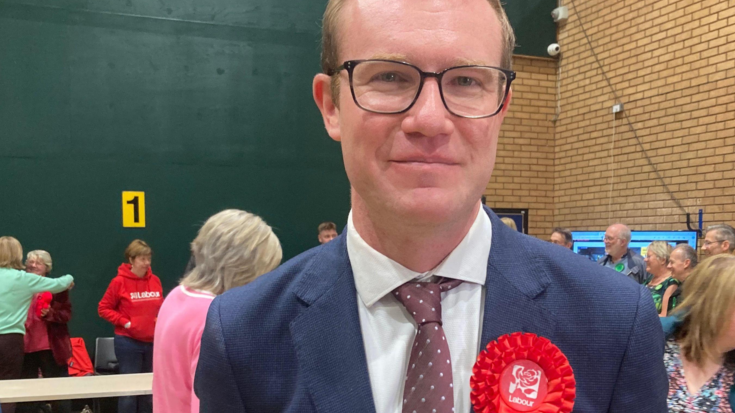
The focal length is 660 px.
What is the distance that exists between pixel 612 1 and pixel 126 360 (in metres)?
7.15

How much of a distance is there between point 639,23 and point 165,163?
235 inches

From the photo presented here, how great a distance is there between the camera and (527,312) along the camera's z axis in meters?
1.01

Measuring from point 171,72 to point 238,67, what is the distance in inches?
31.0

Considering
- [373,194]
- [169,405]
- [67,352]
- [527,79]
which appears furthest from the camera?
[527,79]

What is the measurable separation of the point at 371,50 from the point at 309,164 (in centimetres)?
747

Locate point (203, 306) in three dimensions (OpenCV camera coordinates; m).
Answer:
(-0.57, 0.35, 2.33)

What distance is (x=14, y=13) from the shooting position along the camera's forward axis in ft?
24.4

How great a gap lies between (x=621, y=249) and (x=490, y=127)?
6263mm

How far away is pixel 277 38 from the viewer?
328 inches

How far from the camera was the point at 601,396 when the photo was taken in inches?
37.7

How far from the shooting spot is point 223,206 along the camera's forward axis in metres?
8.05

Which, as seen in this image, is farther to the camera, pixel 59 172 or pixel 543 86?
pixel 543 86

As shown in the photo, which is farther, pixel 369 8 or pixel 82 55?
pixel 82 55

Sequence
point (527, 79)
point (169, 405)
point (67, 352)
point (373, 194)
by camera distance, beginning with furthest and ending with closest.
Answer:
point (527, 79) > point (67, 352) > point (169, 405) > point (373, 194)

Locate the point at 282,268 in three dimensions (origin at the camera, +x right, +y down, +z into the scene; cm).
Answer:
(-14, 11, 113)

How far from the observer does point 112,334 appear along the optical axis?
24.7ft

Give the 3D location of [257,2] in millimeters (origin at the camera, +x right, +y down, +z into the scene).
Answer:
(-1348, -2517, 8269)

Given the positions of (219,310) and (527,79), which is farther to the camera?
(527,79)

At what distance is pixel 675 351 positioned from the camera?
2455 millimetres

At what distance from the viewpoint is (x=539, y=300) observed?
1.02 meters

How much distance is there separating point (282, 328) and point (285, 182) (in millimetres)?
7318

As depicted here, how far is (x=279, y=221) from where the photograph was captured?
325 inches
